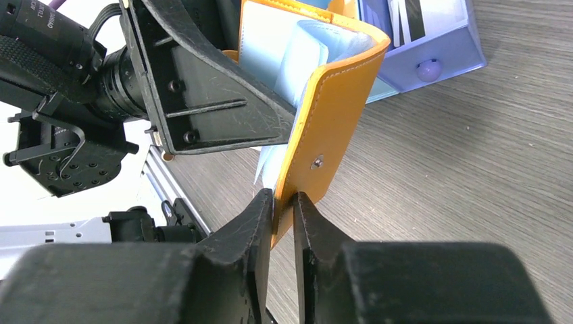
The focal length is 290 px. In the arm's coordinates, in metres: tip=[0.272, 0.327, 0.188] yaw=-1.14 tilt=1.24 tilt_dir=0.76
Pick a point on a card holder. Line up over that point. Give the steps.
Card holder: at (340, 81)
Spot straight below the gripper: (412, 211)
Error right in the image ~ 0.051 m, after correcting for the viewing angle (in raw pixels, the point is left of the landing spot)
Error up in the image ~ 0.037 m
Image right, in the arm's axes = (cos(yaw), sin(yaw)) = (cos(-1.14), sin(-1.14)) = (0.418, -0.909)
Image up, in the arm's axes = (-sin(yaw), cos(yaw)) = (0.909, 0.418)
Move = error right * image right + error up * image up = 0.051 * (0.418, -0.909) + 0.037 * (0.909, 0.418) = (0.055, -0.031) m
Goal = tip + move = (0.272, 0.327) + (0.055, -0.031) = (0.327, 0.296) m
Distance to move = sqrt(0.055**2 + (-0.031)**2) = 0.063 m
Lined up already (within 0.02 m)? 0.063 >= 0.02, so no
